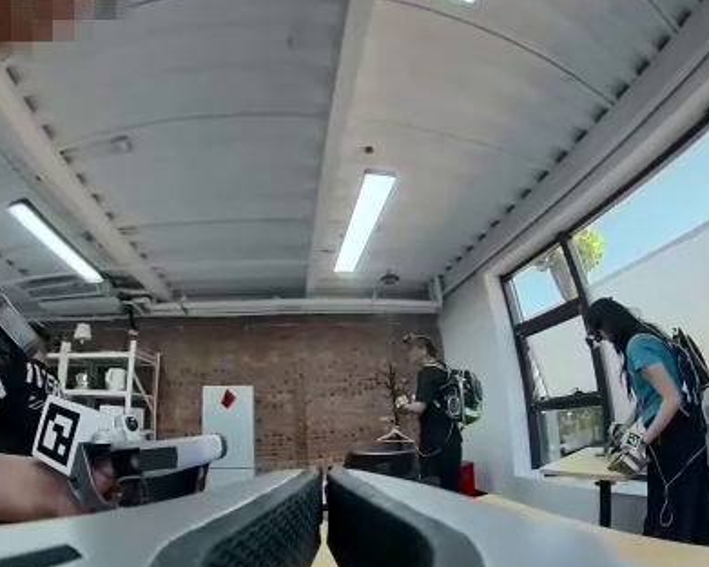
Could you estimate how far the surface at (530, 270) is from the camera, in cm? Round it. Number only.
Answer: 278
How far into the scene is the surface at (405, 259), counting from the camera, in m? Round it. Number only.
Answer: 3.27
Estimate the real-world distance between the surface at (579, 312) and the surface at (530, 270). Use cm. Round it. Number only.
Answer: 77
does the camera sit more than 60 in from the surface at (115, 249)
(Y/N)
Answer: Y.
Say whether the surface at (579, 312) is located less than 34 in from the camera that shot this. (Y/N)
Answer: N.
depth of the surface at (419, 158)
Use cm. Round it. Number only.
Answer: 197
